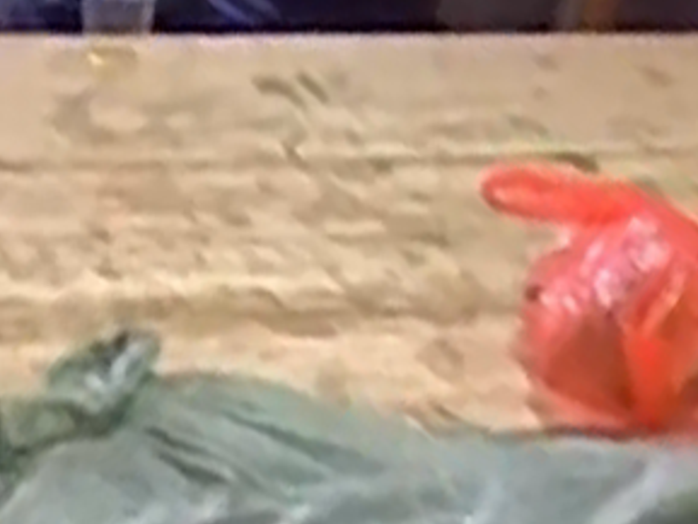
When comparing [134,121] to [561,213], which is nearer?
[561,213]

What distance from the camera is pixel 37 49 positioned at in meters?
1.240

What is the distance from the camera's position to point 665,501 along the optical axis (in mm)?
582

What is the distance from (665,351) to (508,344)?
96 millimetres

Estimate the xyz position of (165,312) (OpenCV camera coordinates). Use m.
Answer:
(-0.098, 0.027, 0.955)

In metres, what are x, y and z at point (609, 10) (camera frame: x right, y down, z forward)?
(0.285, -0.275, 1.982)

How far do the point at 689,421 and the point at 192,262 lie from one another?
300mm

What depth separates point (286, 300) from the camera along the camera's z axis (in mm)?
991

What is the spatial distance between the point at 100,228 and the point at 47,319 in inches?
5.36

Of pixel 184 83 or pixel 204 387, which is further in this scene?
pixel 184 83

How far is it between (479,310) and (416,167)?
0.752ft

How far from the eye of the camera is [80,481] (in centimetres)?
73.4

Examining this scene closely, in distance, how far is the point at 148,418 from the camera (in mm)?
817

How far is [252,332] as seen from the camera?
94.9 cm

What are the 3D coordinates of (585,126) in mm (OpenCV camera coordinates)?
(168, -96, 1285)

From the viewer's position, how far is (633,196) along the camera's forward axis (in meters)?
0.908

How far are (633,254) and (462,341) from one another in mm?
111

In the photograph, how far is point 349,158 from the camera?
3.936 feet

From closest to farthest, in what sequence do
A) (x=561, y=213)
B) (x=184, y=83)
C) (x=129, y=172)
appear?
(x=561, y=213)
(x=129, y=172)
(x=184, y=83)

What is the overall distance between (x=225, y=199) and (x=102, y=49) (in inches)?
9.41

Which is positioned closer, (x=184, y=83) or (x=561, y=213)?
(x=561, y=213)

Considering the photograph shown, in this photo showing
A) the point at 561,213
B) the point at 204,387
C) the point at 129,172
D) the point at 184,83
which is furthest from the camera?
the point at 184,83

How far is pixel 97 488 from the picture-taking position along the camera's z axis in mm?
743
